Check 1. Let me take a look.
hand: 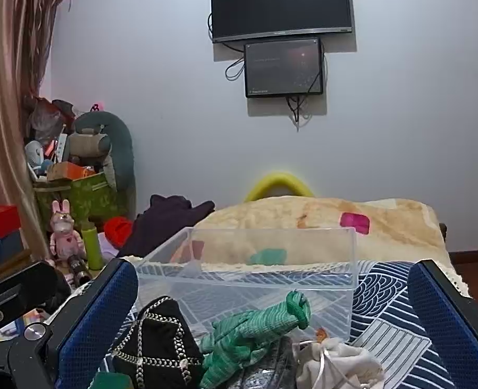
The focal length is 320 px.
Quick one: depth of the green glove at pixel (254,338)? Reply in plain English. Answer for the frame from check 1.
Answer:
22.9cm or so.
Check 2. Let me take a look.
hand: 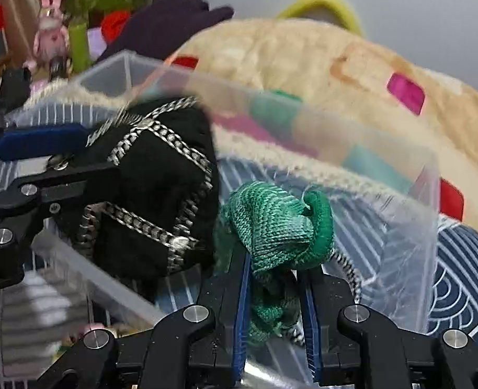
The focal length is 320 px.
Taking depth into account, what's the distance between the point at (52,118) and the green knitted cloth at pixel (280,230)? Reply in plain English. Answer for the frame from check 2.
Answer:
My estimate is 18.7cm.
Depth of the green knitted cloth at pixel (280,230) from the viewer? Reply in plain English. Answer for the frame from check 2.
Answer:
The depth is 10.1cm.
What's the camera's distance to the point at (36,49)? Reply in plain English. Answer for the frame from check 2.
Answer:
I'd say 84.1cm.
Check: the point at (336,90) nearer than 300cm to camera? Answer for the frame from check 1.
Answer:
Yes
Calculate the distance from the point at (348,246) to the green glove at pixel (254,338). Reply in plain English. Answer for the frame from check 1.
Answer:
Around 24.1cm.
